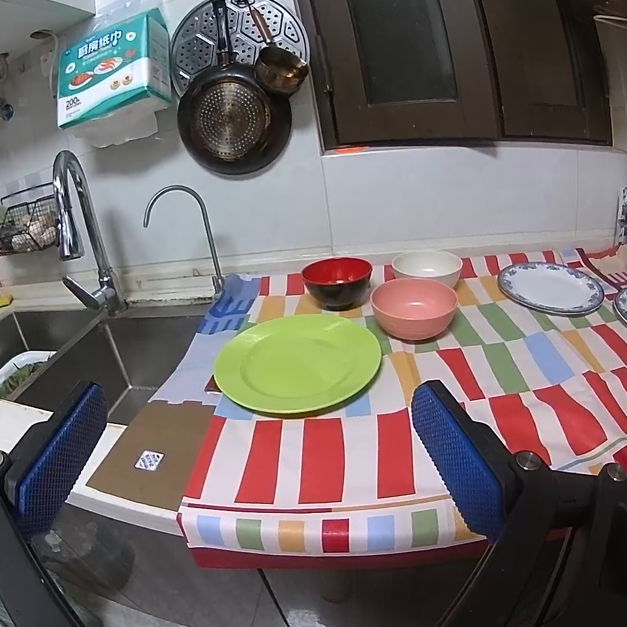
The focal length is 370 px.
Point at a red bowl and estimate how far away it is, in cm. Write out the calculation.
Location: (328, 284)
Edge pixels: (304, 283), (369, 283)
Size in pixels = 369 − 304 = 65 px
Actual size ≈ 10.4 cm
Distance = focal length × actual size ÷ size in pixels = 370 × 10.4 ÷ 65 = 59.2 cm
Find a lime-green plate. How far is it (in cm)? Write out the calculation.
Location: (288, 363)
Edge pixels: (214, 370), (380, 359)
Size in pixels = √((380 − 214)² + (370 − 359)²) = 166 px
Actual size ≈ 21.4 cm
Distance = focal length × actual size ÷ size in pixels = 370 × 21.4 ÷ 166 = 47.7 cm
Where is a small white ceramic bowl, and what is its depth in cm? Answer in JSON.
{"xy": [425, 260], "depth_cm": 64.7}
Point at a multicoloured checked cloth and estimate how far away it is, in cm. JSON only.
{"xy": [345, 483], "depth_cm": 29.2}
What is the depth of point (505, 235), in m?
0.652
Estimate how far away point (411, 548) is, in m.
0.224
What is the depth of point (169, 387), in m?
0.491
